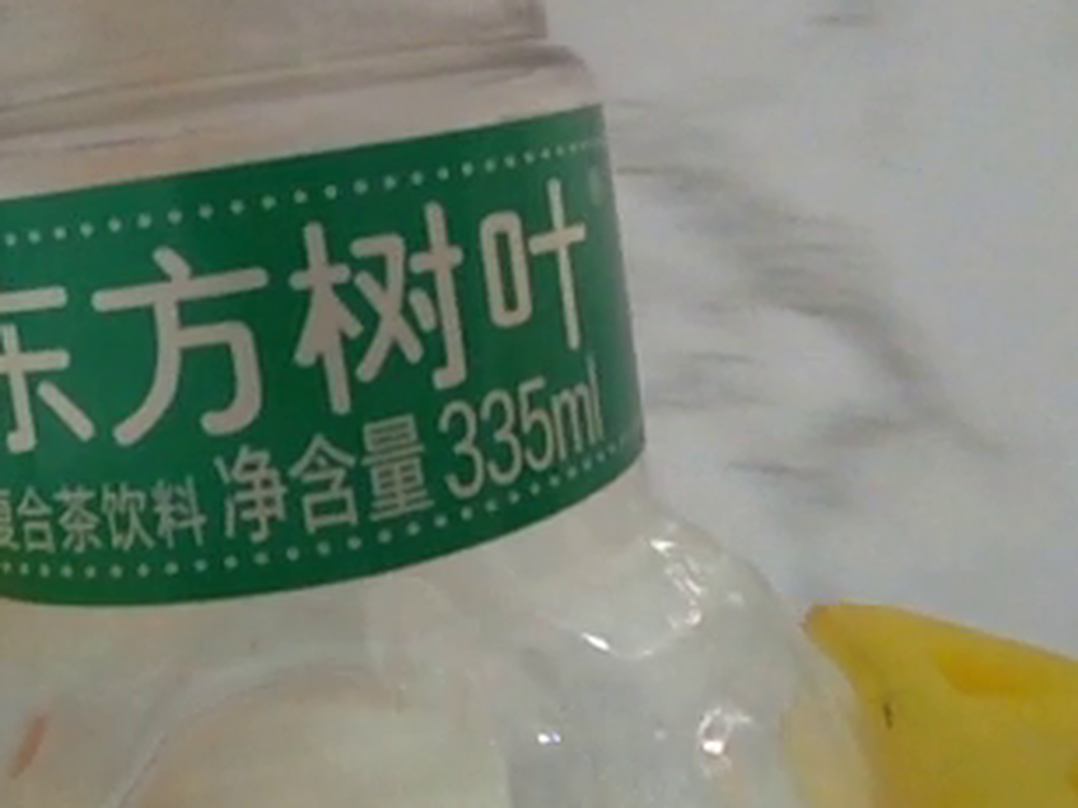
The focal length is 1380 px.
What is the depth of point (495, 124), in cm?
7.8
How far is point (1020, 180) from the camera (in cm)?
23.8
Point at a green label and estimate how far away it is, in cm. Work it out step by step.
Pixel: (316, 365)
Endpoints: (243, 167), (309, 585)
Size in the image = √((309 - 243)² + (585 - 167)²) = 423 px
Physical size ≈ 2.3 cm
Depth = focal length × physical size / size in the image = 1380 × 2.3 / 423 = 7.5 cm
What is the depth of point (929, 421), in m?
0.22
